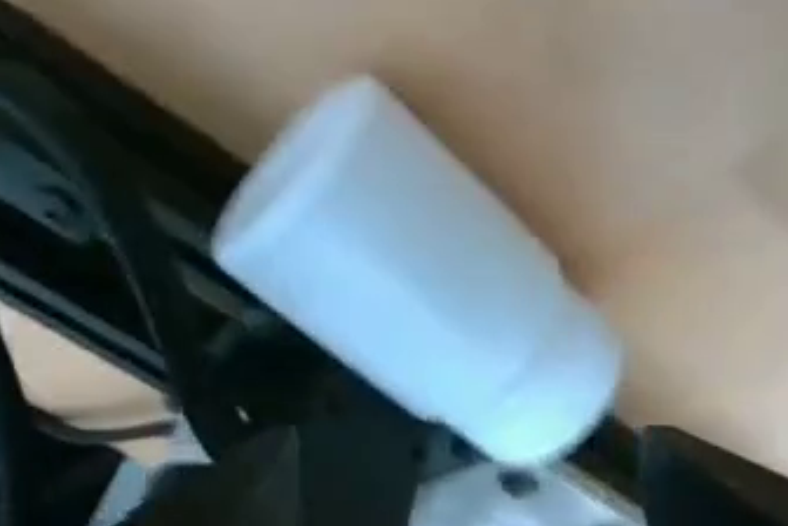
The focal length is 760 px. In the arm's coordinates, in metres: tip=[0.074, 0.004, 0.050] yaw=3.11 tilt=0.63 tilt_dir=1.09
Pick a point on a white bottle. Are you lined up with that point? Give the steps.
White bottle: pixel (413, 304)
Where the gripper would land if it went straight down: (518, 278)
Error right in the picture ~ -0.015 m
Error up in the picture ~ 0.001 m
Picture right, in the arm's axes = (cos(yaw), sin(yaw)) = (cos(3.11), sin(3.11)) = (-1.000, 0.032)
Picture up, in the arm's axes = (-sin(yaw), cos(yaw)) = (-0.032, -1.000)
Move = error right * picture right + error up * picture up = -0.015 * (-1.000, 0.032) + 0.001 * (-0.032, -1.000) = (0.015, -0.001) m
New position = tip + move = (0.074, 0.004) + (0.015, -0.001) = (0.089, 0.003) m
Length of the move = sqrt(0.015**2 + (-0.001)**2) = 0.015 m
Lined up (within 0.02 m)? 0.015 < 0.02, so yes
